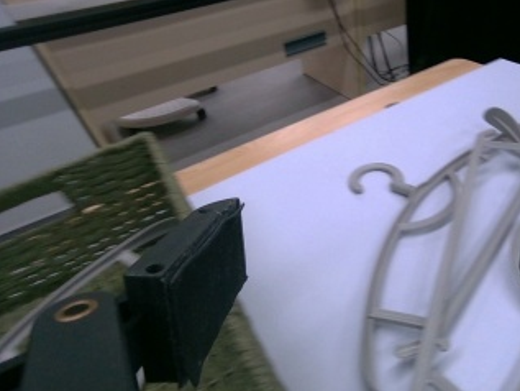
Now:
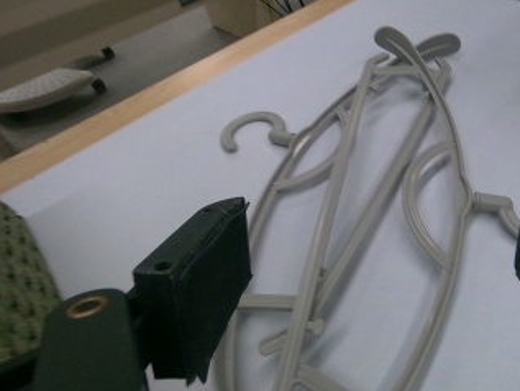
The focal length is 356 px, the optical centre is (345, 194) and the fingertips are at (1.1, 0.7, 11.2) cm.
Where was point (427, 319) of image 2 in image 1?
out of view
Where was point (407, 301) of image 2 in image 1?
[513, 338]
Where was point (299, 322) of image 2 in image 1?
[430, 337]
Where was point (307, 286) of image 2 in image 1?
[435, 311]
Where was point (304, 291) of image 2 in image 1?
[432, 314]
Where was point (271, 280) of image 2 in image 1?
[398, 301]
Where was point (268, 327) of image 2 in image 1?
[396, 338]
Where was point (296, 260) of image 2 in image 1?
[418, 289]
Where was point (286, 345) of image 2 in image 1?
[420, 353]
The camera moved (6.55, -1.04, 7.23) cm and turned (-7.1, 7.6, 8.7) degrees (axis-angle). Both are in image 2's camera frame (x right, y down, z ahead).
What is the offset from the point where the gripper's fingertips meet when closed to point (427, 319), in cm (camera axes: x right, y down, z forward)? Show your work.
Match in image 1: out of view, so can't triangulate
Estimated depth: about 21.8 cm
Right of the camera = (x - centre x) * depth / focal length = (427 - 345) * 21.8 / 356 = 5.0 cm
Down from the camera = (y - centre y) * depth / focal length = (319 - 194) * 21.8 / 356 = 7.7 cm
Offset = (right, down, depth) - fingertips = (5.0, 7.7, 21.8) - (1.1, 0.7, 11.2) = (3.9, 7.0, 10.6) cm
Between the fingers? no
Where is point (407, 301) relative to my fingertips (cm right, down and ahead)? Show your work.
Match in image 1: (513, 338)
Lens distortion: small
With the camera's turn undone = (513, 338) rotated by (7.1, -7.6, -8.7) degrees = (468, 262)
Shift in x = 468 - 407 = 61 px
Pixels from centre = 468 - 345 = 123 px
Depth = (focal length * move right - pixels from centre * move ahead) / shift = (356 * 6.55 - 123 * 7.23) / 61 = (2331.8 - 889.29) / 61 = 1442.51 / 61 = 23.6 cm
Right of the camera = (x - centre x) * depth / focal length = (407 - 345) * 23.6 / 356 = 4.1 cm
Down from the camera = (y - centre y) * depth / focal length = (301 - 194) * 23.6 / 356 = 7.1 cm
Offset = (right, down, depth) - fingertips = (4.1, 7.1, 23.6) - (1.1, 0.7, 11.2) = (3.0, 6.4, 12.4) cm
Between the fingers? no
